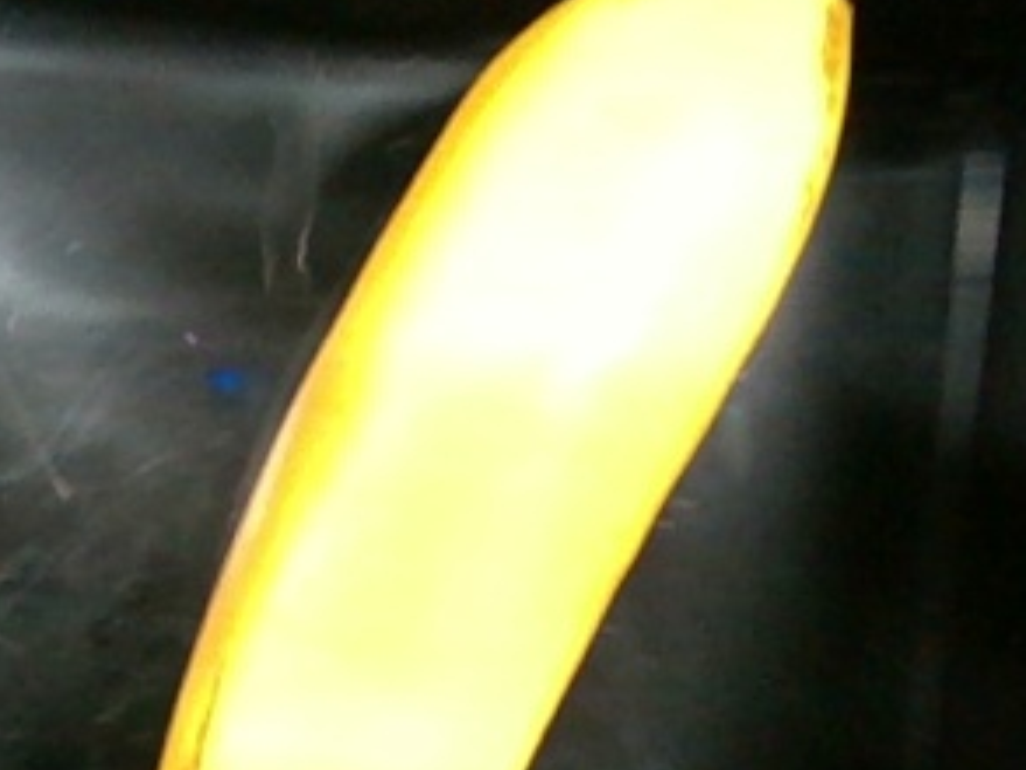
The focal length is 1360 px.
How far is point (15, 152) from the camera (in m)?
0.185
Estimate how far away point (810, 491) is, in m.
0.197
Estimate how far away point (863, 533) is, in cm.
19.9
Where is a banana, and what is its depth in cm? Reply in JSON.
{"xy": [558, 306], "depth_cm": 11.6}
